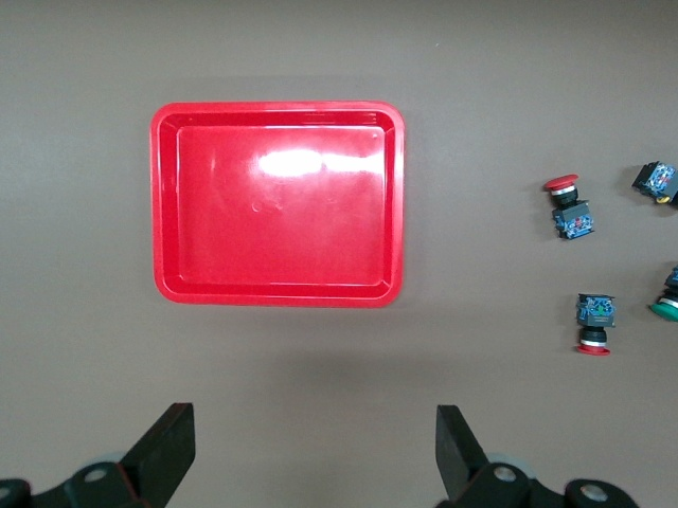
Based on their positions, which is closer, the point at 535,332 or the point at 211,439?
the point at 535,332

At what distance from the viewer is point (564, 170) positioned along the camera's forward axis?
53.6cm

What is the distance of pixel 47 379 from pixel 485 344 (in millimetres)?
639

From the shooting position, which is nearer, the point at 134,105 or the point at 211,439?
the point at 134,105

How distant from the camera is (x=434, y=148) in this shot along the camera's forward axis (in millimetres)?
542

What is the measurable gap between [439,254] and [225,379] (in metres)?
0.350

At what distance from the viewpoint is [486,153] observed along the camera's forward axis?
0.539m

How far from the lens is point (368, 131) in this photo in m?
0.543

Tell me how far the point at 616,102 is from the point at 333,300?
446mm

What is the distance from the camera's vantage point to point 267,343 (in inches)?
22.79

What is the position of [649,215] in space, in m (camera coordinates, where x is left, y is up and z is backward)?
(-0.406, 0.057, -0.536)

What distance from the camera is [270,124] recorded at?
54.7 centimetres

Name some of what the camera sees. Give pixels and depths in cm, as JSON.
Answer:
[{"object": "red tray", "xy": [278, 106], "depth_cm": 52.0}]

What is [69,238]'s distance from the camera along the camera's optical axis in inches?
22.85

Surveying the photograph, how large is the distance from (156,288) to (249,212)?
0.571 feet

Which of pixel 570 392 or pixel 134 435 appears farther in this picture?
pixel 134 435

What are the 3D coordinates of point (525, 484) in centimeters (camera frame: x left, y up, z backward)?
(-4.5, -5.6, -10.1)

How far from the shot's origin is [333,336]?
0.572 metres
